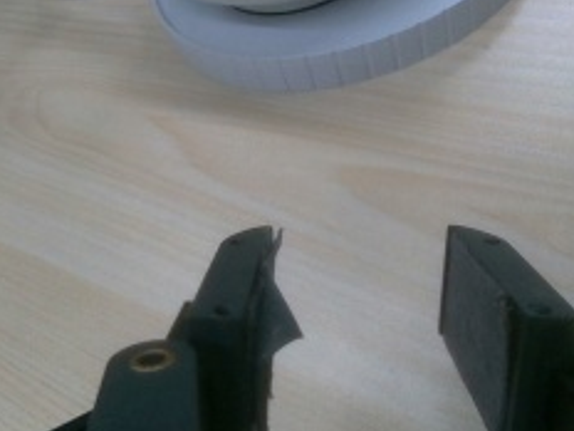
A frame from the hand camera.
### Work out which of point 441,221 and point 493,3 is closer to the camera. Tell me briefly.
Pretty sure it's point 441,221.

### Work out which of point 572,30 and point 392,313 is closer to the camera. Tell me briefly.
Pretty sure it's point 392,313.

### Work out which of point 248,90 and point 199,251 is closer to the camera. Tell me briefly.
Pretty sure it's point 199,251.

